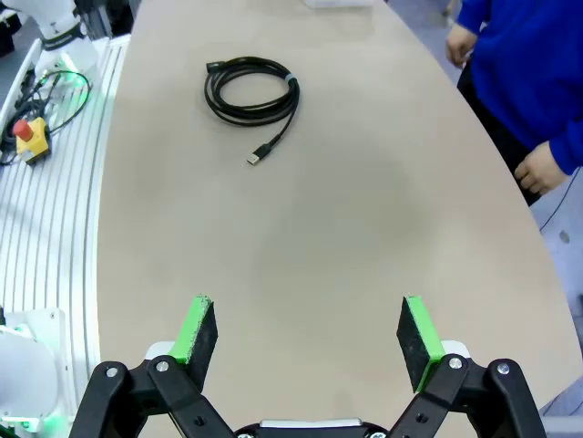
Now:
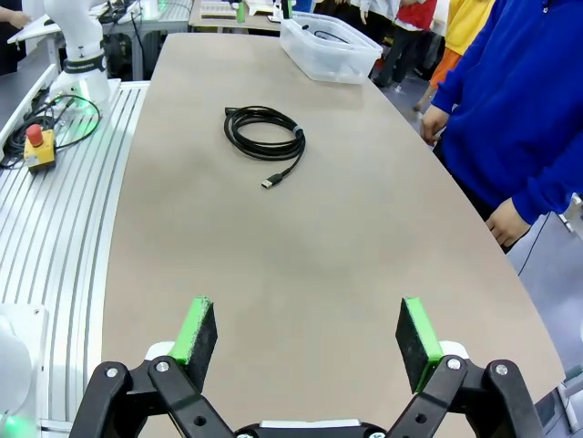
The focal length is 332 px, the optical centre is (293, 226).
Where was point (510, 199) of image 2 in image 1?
[547, 143]
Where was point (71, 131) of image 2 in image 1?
[63, 109]
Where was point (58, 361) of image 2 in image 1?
[79, 359]
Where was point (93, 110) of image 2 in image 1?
[82, 80]
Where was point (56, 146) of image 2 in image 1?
[50, 130]
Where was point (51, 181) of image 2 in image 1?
[49, 169]
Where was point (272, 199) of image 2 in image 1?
[262, 176]
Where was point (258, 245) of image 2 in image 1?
[243, 239]
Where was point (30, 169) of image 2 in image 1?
[27, 162]
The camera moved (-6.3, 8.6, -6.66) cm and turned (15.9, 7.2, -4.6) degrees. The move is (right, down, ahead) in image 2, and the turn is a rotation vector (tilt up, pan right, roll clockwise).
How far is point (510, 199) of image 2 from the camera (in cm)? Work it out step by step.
In image 1: (547, 143)
Lens distortion: too large to triangulate
Depth ≈ 64.0 cm
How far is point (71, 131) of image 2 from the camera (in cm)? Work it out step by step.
In image 1: (63, 109)
Lens distortion: too large to triangulate
Depth ≈ 71.9 cm
